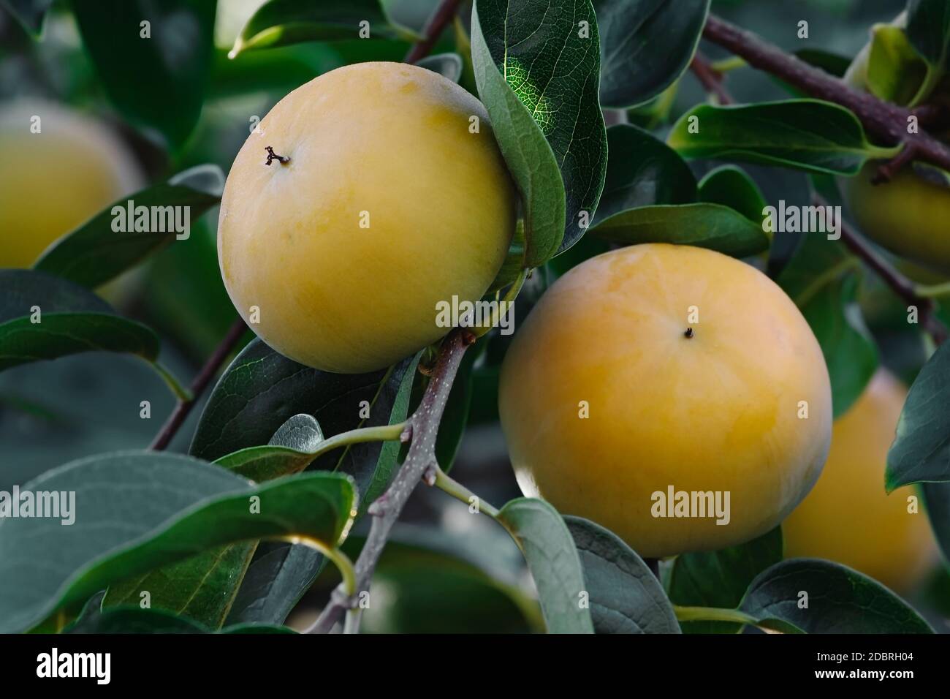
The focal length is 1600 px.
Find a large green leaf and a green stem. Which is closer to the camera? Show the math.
Large green leaf: at (779, 136), depth ≈ 44.2 cm
Green stem: at (360, 437), depth ≈ 35.3 cm
Depths: 35.3 < 44.2
Answer: green stem
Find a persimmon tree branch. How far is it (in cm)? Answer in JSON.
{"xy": [404, 480], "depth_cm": 33.9}
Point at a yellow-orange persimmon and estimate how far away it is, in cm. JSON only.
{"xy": [668, 398], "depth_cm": 35.9}
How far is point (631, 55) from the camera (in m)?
0.449
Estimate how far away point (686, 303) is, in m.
0.375
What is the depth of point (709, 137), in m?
0.441
